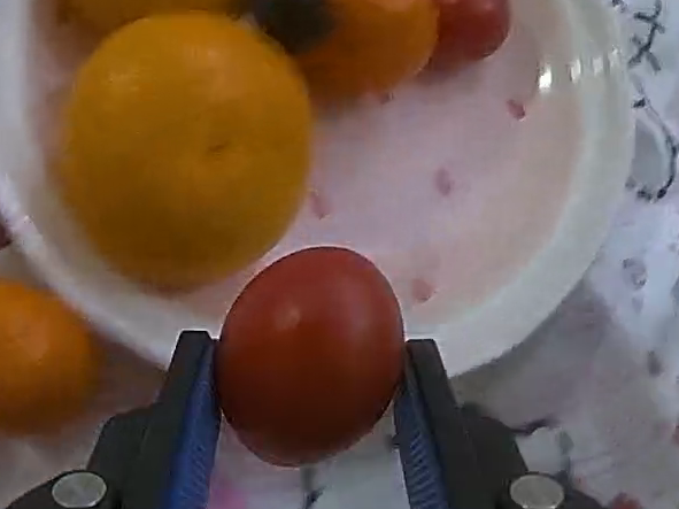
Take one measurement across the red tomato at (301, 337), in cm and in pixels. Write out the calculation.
True span ~ 3.3 cm
Endpoints: (273, 263), (345, 448)
Span in pixels = sqrt((345 - 273)**2 + (448 - 263)**2) = 199 px
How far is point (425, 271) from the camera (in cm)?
20.2
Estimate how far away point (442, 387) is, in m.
0.103
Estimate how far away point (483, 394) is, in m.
0.200
